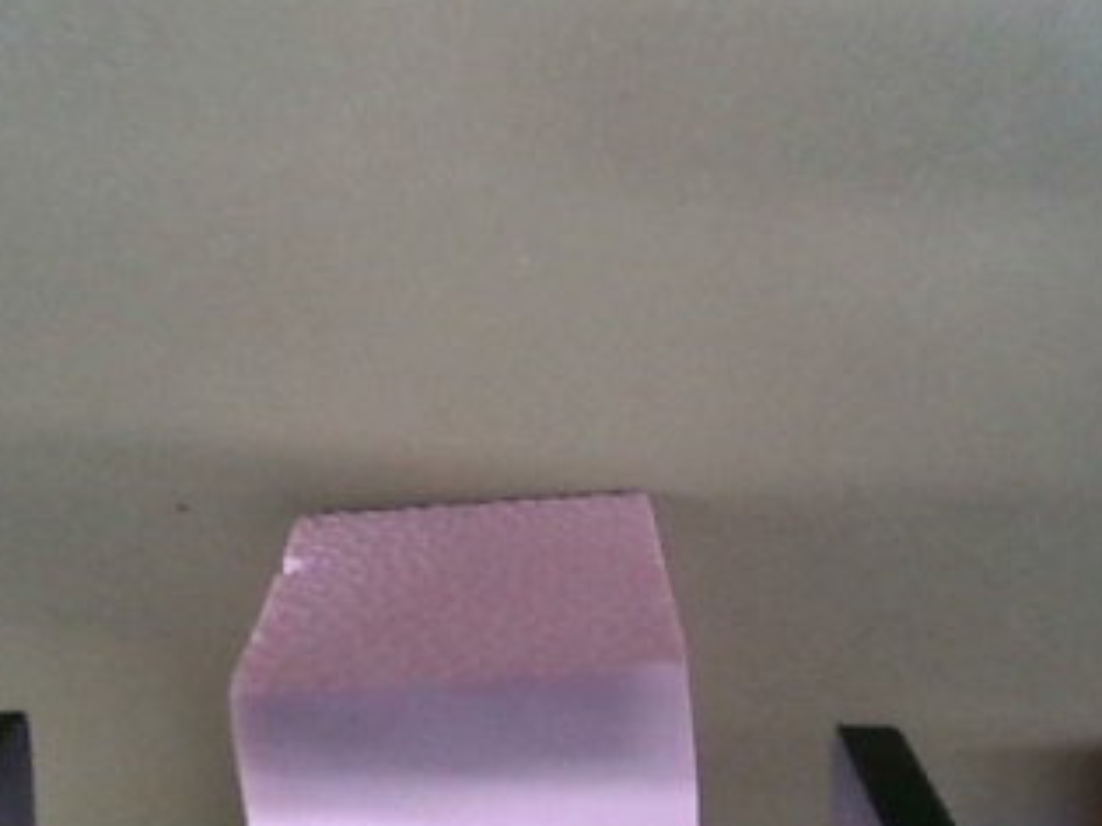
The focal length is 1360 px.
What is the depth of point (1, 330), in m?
0.220
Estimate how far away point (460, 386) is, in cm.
22.1
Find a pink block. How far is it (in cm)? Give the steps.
Location: (463, 708)
Endpoints: (245, 808), (695, 777)
Apparent size = sqrt((695 - 245)^2 + (808 - 777)^2) = 451 px
True size ≈ 5.7 cm
Distance from the camera = focal length * true size / apparent size = 1360 * 5.7 / 451 = 17.2 cm
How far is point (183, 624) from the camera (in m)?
0.232
